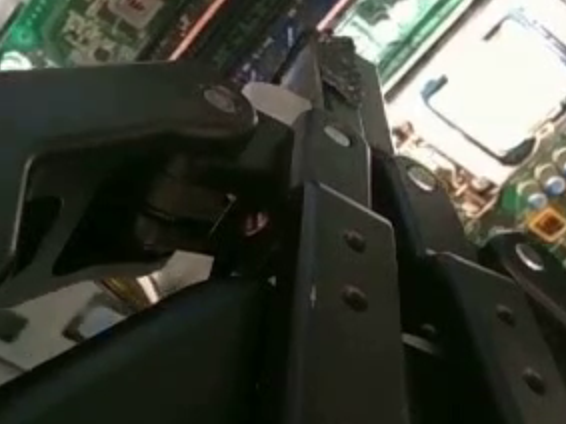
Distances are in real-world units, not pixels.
Report the point-to-point distance between pixel (521, 351) and pixel (353, 89). Somewhere around 6.7 centimetres.
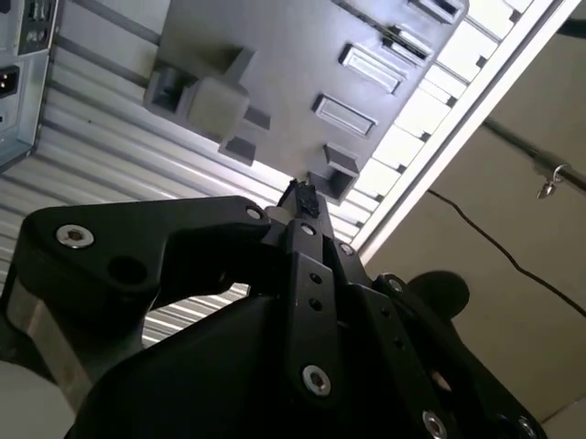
Report the point-to-point distance between pixel (52, 104) and pixel (538, 35). Somewhere around 44.0 centimetres.
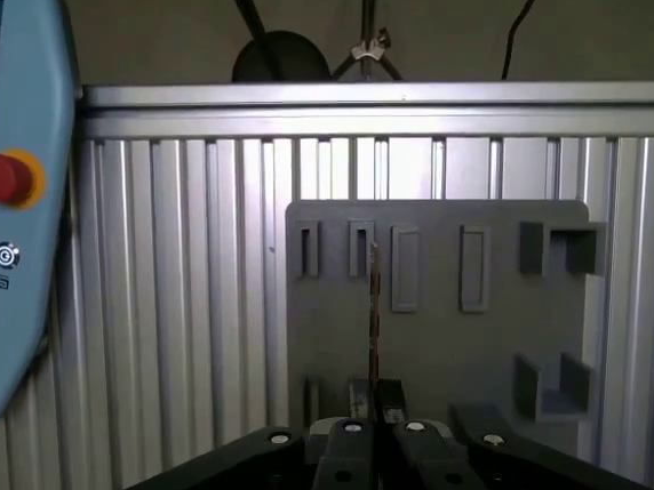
Report the point-to-point distance between pixel (489, 218) and pixel (445, 221). Somewhere around 3.0 centimetres.
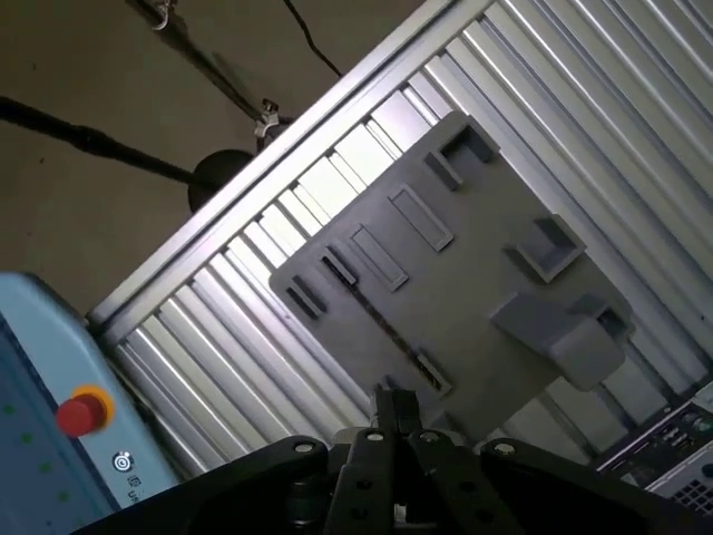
Report the point-to-point distance between pixel (68, 385) and pixel (188, 447). Somewhere around 10.9 centimetres.
